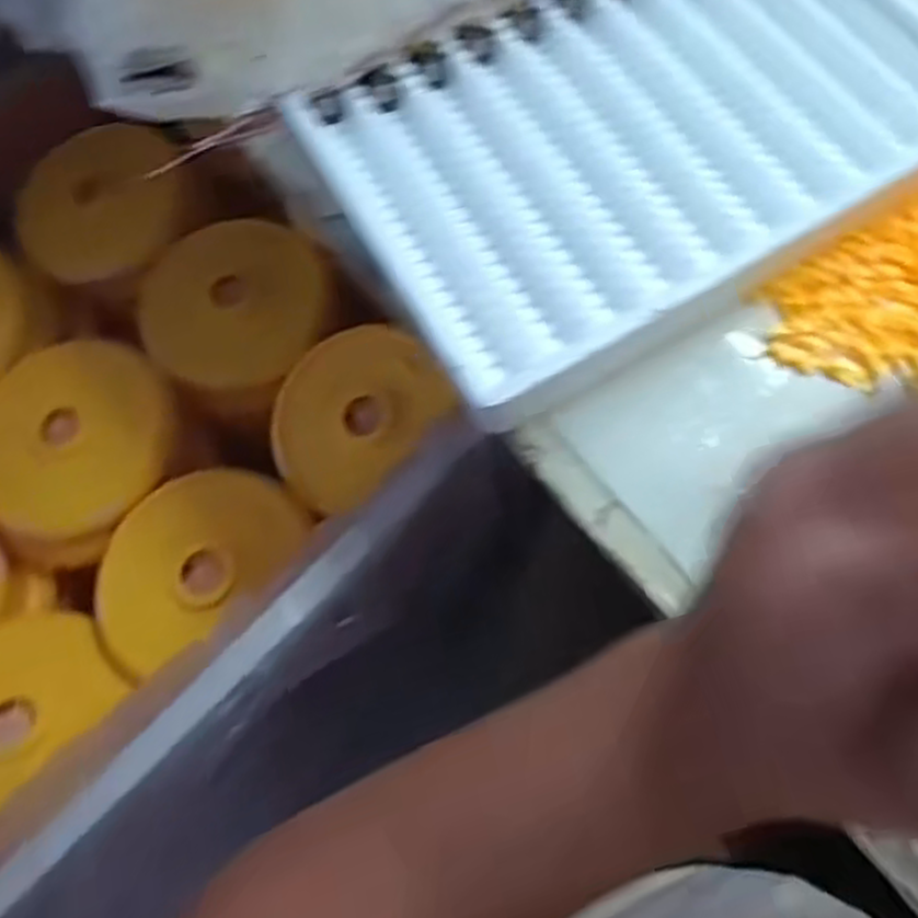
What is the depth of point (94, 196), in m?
0.85
